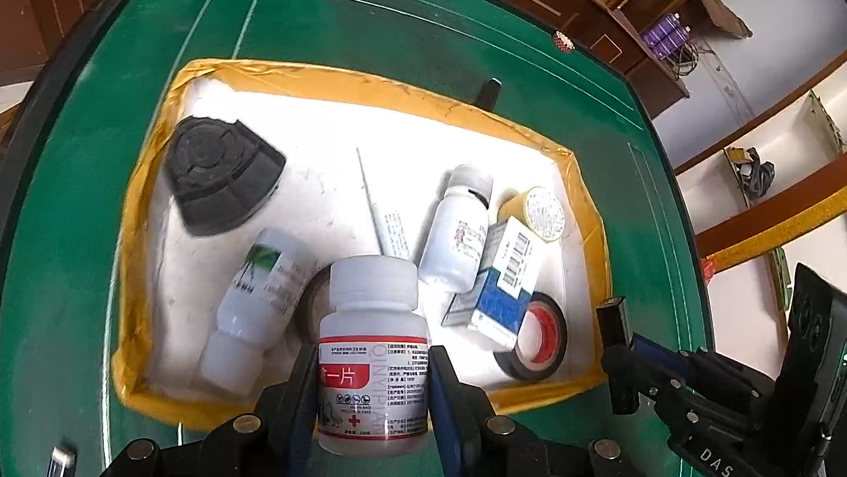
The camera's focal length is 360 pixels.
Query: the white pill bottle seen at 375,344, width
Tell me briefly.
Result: Measured across, the white pill bottle seen at 375,344 comes to 3.2cm.
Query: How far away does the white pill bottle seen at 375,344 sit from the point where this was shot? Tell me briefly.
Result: The distance from the camera to the white pill bottle seen at 375,344 is 9.9cm.
